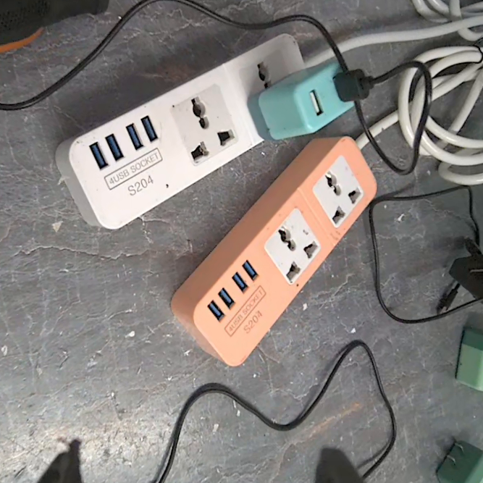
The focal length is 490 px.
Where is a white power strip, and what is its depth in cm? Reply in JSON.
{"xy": [148, 153], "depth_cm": 26.0}
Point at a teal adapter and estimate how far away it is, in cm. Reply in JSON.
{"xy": [302, 102], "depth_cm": 24.9}
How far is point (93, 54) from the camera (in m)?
0.27
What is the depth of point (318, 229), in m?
0.32
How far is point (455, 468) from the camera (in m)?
0.42
